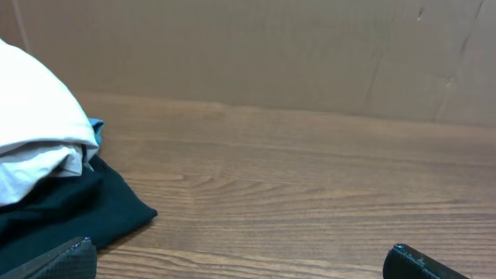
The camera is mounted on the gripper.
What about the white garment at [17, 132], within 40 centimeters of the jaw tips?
yes
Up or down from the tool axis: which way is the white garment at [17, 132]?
down
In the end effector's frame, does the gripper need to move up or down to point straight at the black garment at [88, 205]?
down
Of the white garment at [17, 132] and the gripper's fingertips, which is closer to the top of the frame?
the white garment at [17, 132]
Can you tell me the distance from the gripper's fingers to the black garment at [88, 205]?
25 centimeters
